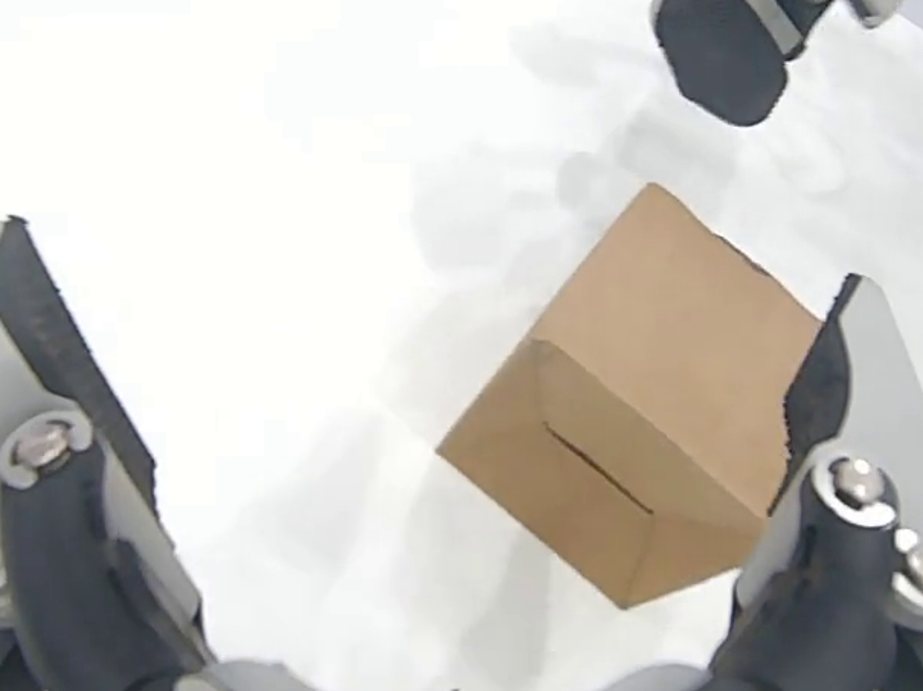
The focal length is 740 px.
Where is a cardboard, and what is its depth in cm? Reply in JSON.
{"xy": [633, 429], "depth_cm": 18.5}
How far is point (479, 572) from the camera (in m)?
0.223
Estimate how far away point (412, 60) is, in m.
0.348
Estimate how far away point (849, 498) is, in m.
0.081
